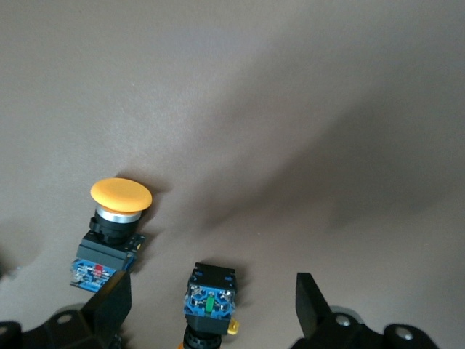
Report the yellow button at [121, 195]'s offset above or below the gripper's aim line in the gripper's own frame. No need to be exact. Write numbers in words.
up four centimetres
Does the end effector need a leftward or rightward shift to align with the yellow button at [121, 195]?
left
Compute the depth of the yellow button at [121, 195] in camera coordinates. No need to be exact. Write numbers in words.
eighteen centimetres
